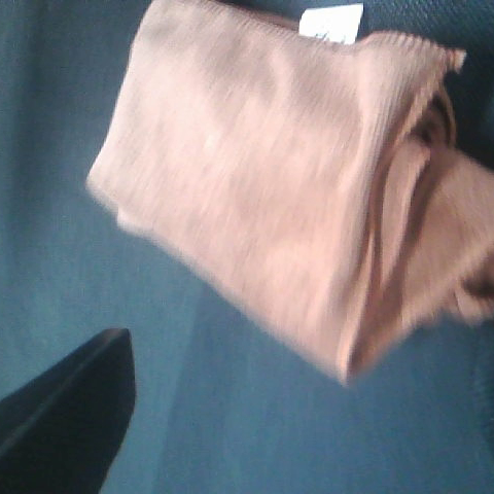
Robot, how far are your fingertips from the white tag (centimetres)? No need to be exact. Approx. 14 centimetres.
